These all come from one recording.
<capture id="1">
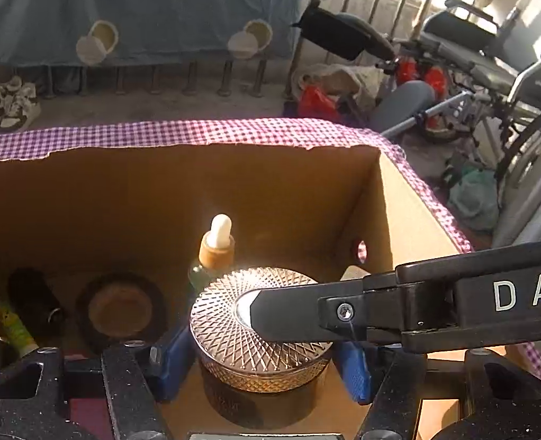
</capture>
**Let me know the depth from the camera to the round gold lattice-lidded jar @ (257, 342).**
About 11.6cm

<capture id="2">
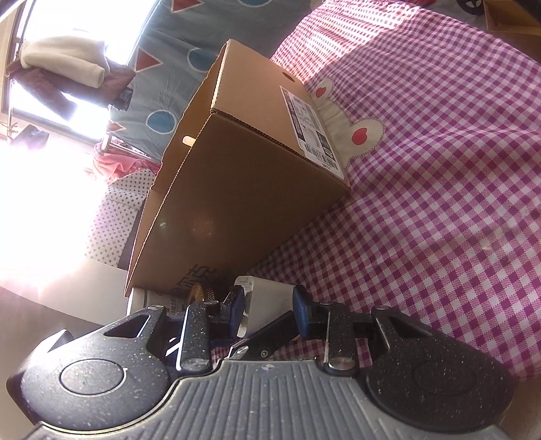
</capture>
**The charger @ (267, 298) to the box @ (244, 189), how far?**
About 6.9cm

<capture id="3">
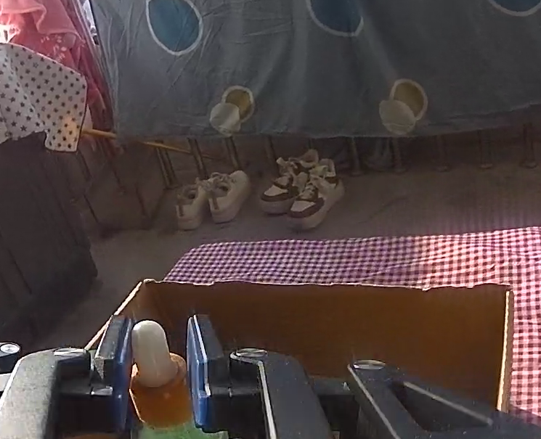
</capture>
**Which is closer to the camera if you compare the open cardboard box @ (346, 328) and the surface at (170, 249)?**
The open cardboard box @ (346, 328)

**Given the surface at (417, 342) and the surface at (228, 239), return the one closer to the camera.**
The surface at (417, 342)

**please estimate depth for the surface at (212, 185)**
About 176.3cm

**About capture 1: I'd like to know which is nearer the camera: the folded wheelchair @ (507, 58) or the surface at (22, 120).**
The surface at (22, 120)

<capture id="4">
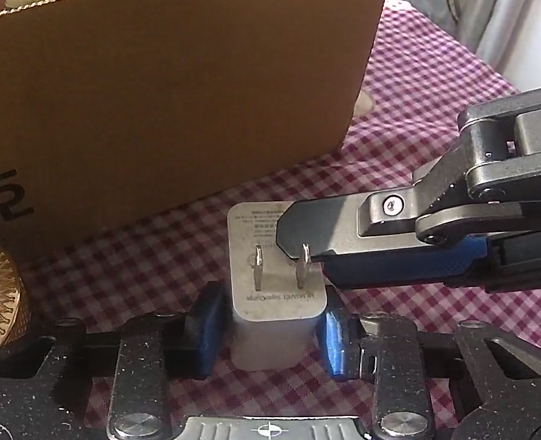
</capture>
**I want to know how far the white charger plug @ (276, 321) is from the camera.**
About 11.9cm

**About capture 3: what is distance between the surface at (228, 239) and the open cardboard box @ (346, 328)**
About 122.9cm

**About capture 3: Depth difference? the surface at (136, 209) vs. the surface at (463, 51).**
About 47.7cm

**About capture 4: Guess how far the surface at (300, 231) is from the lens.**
About 12.6cm

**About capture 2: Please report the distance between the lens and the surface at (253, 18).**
About 102.2cm

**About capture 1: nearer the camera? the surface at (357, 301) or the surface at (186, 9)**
The surface at (357, 301)

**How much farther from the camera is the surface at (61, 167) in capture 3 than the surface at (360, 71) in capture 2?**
119.8cm

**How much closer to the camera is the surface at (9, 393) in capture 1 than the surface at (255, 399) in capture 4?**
7.9cm

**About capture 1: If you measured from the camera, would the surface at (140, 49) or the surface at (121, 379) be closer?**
The surface at (121, 379)

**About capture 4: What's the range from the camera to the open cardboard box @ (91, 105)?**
About 13.2cm

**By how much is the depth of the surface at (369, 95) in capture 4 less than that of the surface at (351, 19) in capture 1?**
74.8cm

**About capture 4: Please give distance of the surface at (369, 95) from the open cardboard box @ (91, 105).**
About 18.2cm

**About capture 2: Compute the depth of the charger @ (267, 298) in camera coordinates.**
About 14.1cm

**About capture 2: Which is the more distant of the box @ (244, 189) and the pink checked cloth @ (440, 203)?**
The box

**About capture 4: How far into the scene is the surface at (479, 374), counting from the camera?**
About 7.6cm

